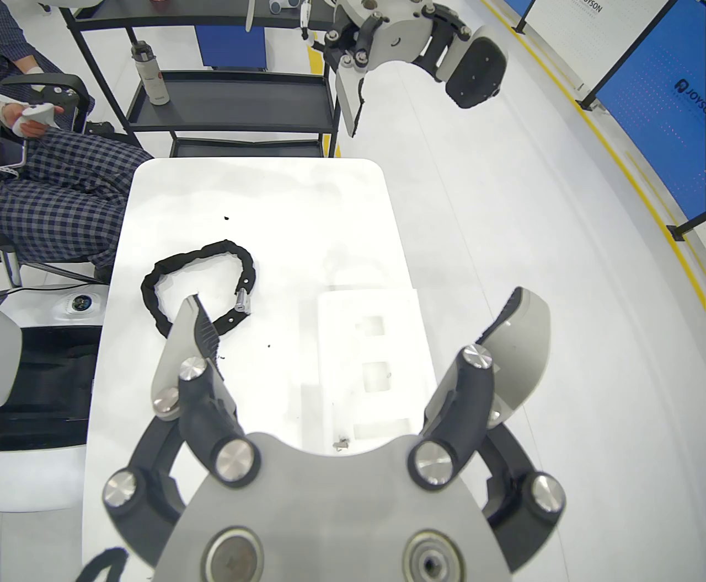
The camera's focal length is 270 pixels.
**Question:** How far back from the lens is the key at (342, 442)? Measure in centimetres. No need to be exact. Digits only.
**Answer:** 41

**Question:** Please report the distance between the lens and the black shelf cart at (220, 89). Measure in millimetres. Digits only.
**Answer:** 1063

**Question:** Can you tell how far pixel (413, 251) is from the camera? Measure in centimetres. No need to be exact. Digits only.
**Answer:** 132

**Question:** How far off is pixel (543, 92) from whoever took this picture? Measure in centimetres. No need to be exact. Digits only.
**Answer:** 223

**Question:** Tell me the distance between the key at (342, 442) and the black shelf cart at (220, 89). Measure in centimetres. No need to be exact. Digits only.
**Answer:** 136

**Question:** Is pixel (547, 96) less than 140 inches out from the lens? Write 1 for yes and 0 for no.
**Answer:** 1

